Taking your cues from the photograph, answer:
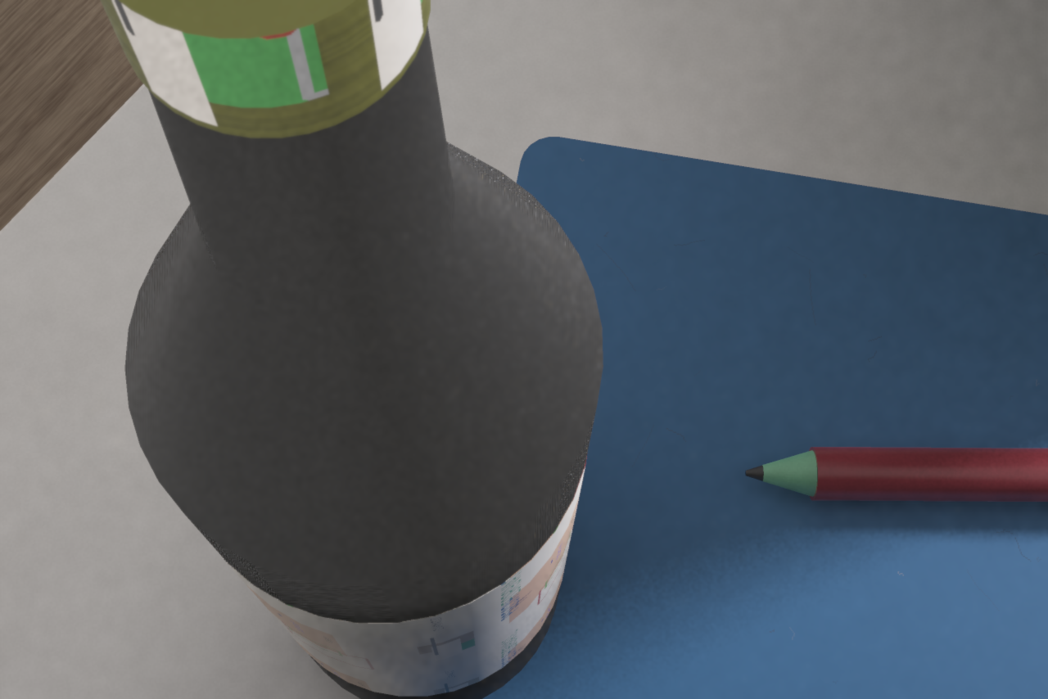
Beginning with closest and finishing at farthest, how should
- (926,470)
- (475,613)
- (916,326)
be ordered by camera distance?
1. (475,613)
2. (926,470)
3. (916,326)

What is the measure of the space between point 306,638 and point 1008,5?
317mm

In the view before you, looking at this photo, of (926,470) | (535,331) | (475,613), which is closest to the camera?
(535,331)

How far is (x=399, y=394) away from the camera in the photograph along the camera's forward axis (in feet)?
0.621

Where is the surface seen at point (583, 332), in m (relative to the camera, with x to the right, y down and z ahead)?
(0.009, -0.003, 0.224)

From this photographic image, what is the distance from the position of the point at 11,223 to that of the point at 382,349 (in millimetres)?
296

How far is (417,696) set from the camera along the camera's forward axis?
358 millimetres

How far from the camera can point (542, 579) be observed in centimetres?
29.1

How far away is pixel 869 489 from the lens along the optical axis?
1.323ft

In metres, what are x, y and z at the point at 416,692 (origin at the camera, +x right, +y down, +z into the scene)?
(-0.026, 0.083, 0.349)

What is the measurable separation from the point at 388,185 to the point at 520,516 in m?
0.082

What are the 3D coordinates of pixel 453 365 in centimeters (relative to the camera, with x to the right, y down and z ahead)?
(-0.9, 0.2, 19.1)

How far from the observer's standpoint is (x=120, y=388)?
1.390 feet

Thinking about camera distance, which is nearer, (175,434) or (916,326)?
(175,434)

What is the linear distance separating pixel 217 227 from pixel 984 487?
29.7 cm

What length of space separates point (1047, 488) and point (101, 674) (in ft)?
0.872

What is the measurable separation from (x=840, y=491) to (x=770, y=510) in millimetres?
21

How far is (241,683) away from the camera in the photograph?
1.298 ft

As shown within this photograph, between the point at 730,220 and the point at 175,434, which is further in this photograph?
the point at 730,220

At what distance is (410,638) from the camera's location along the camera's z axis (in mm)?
269

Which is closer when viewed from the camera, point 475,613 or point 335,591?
point 335,591

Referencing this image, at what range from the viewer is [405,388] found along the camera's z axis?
0.189 metres

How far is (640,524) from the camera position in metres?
0.412
